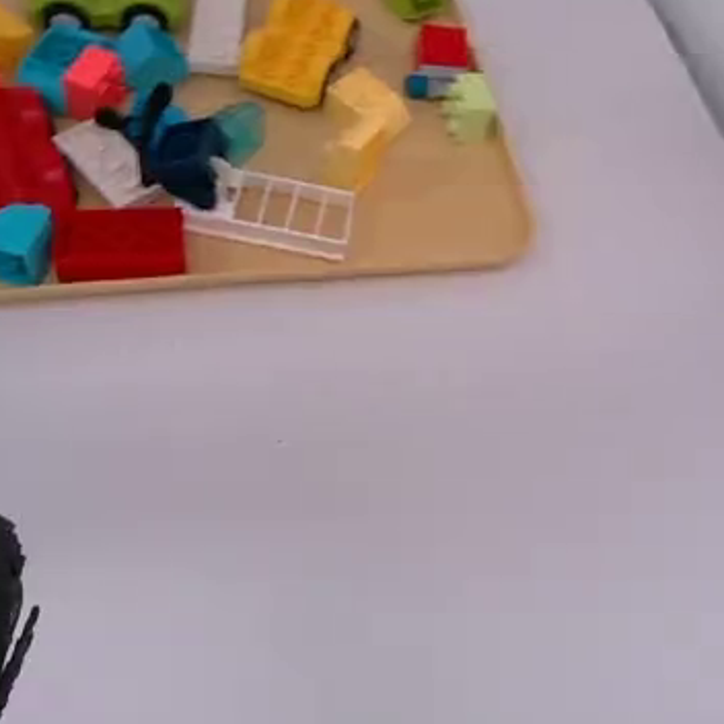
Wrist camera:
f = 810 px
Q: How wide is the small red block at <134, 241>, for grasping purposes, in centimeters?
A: 3.5
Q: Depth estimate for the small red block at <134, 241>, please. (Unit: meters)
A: 0.411
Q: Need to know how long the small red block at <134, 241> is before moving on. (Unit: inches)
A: 2.5
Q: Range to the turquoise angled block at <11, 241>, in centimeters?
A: 38.8
